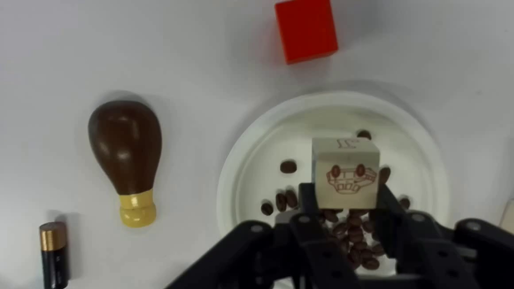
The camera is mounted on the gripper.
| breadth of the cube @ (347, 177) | 32 millimeters. |
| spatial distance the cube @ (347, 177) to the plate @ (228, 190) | 91 millimeters. |
